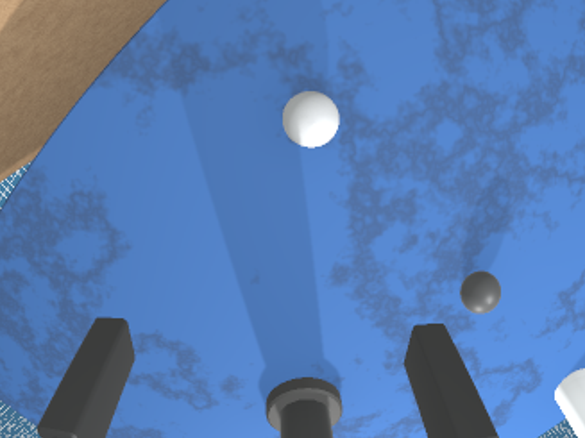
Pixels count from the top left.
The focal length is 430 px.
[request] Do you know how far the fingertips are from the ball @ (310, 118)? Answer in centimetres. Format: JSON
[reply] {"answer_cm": 22.9}
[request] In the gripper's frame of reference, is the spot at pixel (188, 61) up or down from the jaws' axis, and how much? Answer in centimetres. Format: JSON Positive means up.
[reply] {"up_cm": 5.0}
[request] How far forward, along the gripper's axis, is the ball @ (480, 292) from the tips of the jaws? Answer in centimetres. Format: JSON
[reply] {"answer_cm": 24.1}
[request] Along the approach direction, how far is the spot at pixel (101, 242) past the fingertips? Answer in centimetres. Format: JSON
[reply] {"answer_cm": 26.9}
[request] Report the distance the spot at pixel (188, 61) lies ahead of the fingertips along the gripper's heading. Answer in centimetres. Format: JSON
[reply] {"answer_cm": 26.7}
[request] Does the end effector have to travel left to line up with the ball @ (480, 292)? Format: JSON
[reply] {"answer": false}
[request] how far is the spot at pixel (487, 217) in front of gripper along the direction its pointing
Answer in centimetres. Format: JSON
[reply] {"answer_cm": 27.6}
